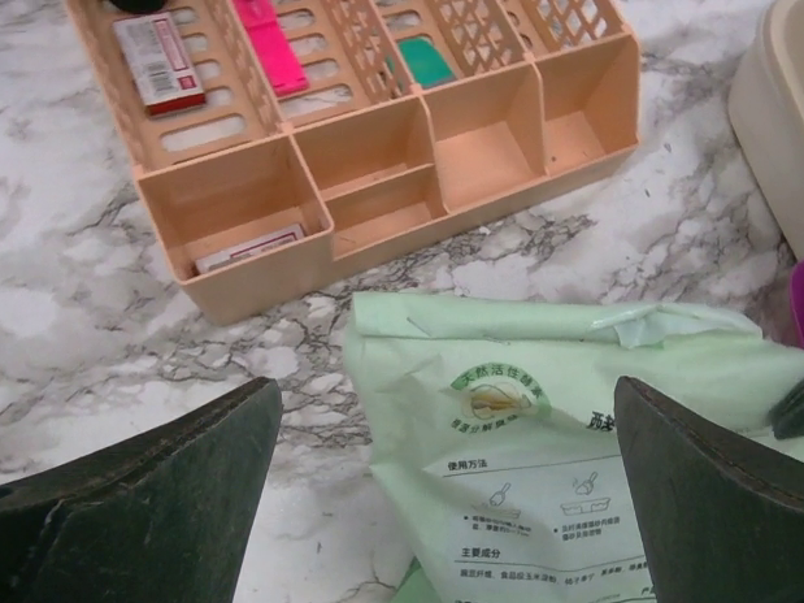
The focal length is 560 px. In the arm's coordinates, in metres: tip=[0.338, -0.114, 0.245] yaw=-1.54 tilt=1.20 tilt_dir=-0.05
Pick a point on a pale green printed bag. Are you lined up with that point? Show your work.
Pale green printed bag: at (485, 376)
Spot straight below the gripper: (403, 438)
Gap right in the image ~ 0.032 m
Gap up in the image ~ 0.025 m
Image right, in the arm's axes = (cos(yaw), sin(yaw)) = (cos(-1.54), sin(-1.54)) = (0.031, -1.000)
Image up, in the arm's axes = (-sin(yaw), cos(yaw)) = (1.000, 0.031)
Move = gap right * image right + gap up * image up = 0.032 * (0.031, -1.000) + 0.025 * (1.000, 0.031) = (0.026, -0.031) m
Target = tip + move = (0.338, -0.114) + (0.026, -0.031) = (0.364, -0.145) m
Distance to move = sqrt(0.026**2 + (-0.031)**2) = 0.040 m
Lined up (within 0.02 m)? 0.040 >= 0.02, so no
